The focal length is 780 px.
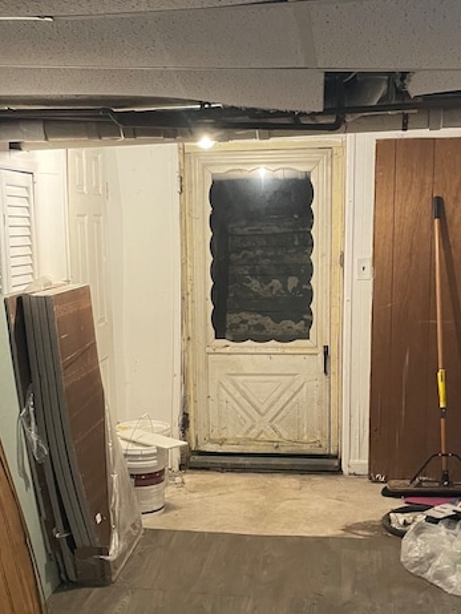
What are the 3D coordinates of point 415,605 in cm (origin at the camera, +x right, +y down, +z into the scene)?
(77, 125, 316)

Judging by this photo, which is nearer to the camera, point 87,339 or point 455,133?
point 87,339

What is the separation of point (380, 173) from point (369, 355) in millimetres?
1088

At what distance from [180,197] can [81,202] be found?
31.8 inches

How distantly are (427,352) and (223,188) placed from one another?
1.65 m

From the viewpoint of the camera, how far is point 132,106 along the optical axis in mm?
3197

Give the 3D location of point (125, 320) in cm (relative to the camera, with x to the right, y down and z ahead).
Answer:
(-70, 10, 518)

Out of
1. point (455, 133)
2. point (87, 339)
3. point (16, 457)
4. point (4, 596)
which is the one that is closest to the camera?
point (4, 596)

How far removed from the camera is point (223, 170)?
16.7 feet

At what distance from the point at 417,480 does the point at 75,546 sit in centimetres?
223

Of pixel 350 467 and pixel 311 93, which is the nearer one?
pixel 311 93

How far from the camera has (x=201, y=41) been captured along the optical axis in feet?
6.61

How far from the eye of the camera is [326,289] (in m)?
5.06

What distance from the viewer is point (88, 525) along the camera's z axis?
3348mm

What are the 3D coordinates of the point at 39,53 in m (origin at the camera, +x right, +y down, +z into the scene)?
(-0.51, -0.67, 2.17)

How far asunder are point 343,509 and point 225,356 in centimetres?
137

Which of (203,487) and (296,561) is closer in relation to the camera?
(296,561)

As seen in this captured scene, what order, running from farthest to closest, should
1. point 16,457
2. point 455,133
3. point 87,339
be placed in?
point 455,133 → point 87,339 → point 16,457

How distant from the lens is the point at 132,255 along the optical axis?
5.14 m

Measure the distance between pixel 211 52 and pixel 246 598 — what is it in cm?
221

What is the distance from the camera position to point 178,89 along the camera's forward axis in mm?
2726

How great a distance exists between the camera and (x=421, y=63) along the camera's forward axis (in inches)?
92.0

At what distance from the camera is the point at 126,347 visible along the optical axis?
17.1 ft
